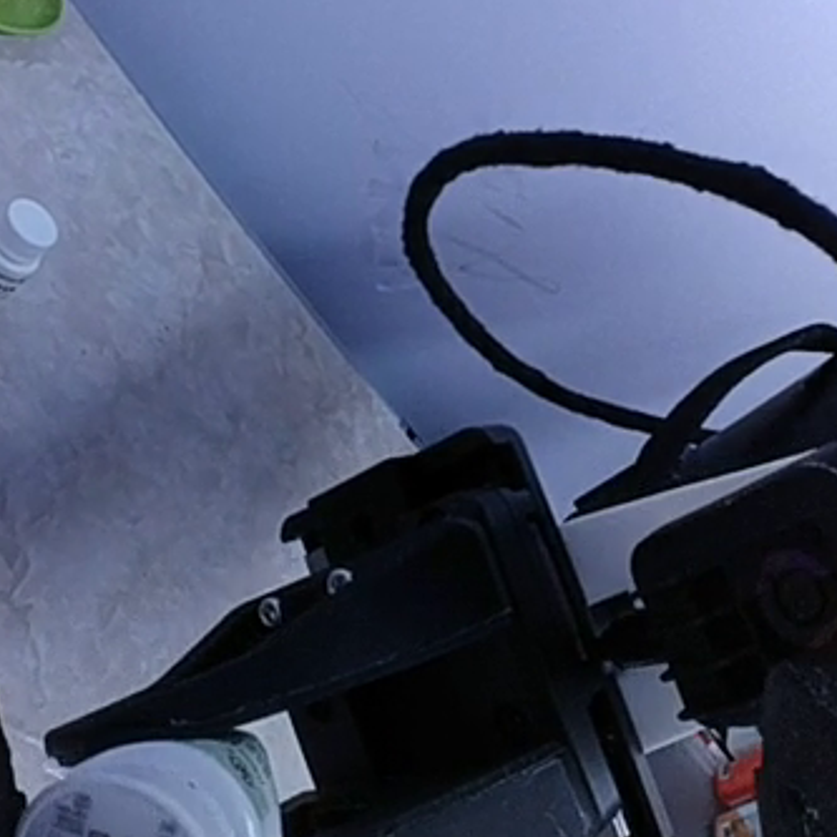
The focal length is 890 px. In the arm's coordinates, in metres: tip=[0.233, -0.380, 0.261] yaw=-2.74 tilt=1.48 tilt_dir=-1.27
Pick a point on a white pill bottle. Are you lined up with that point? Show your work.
White pill bottle: pixel (157, 818)
Spot straight below the gripper: (254, 790)
Error right in the image ≈ -0.018 m
Error up in the image ≈ -0.011 m
Image right, in the arm's axes = (cos(yaw), sin(yaw)) = (cos(-2.74), sin(-2.74)) = (-0.920, -0.391)
Image up, in the arm's axes = (-sin(yaw), cos(yaw)) = (0.391, -0.920)
Move = error right * image right + error up * image up = -0.018 * (-0.920, -0.391) + (-0.011) * (0.391, -0.920) = (0.012, 0.017) m
New position = tip + move = (0.233, -0.380) + (0.012, 0.017) = (0.245, -0.363) m
Distance to move = sqrt(0.012^2 + 0.017^2) = 0.021 m
Lined up (within 0.02 m)? 0.021 >= 0.02, so no
